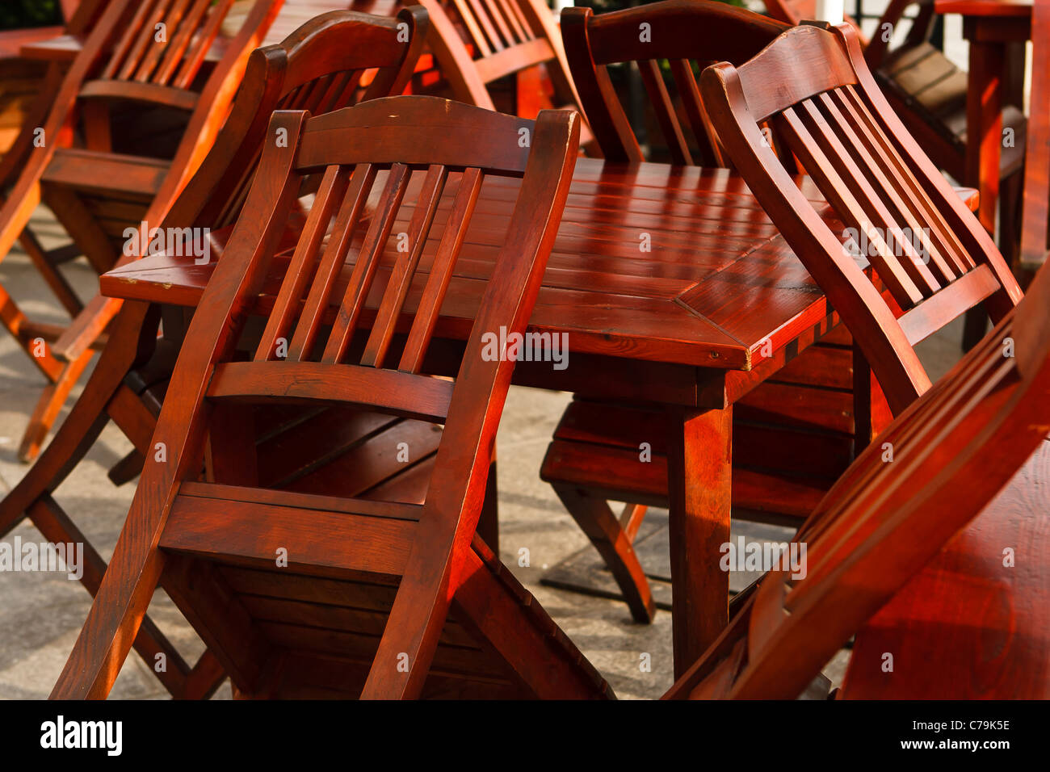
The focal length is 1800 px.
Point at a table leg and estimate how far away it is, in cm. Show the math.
Location: (699, 527)
Edges: (683, 673), (703, 409)
Span in pixels = sqrt((703 - 683)^2 + (673 - 409)^2) = 265 px
True span: about 34.6 cm
Distance from the camera = focal length * true span / span in pixels = 1800 * 34.6 / 265 = 235.0 cm
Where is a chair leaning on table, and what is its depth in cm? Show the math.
Location: (371, 378)
Edges: (292, 694), (430, 97)
Span in pixels = sqrt((430 - 292)^2 + (694 - 97)^2) = 613 px
True span: about 77.6 cm
Distance from the camera = focal length * true span / span in pixels = 1800 * 77.6 / 613 = 227.9 cm
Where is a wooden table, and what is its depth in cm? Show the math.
Location: (630, 322)
Edges: (126, 266), (769, 373)
Span in pixels = sqrt((769 - 126)^2 + (373 - 266)^2) = 652 px
True span: about 87.4 cm
Distance from the camera = focal length * true span / span in pixels = 1800 * 87.4 / 652 = 241.3 cm
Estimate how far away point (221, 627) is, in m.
2.402
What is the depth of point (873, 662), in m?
1.918
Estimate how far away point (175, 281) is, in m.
2.539
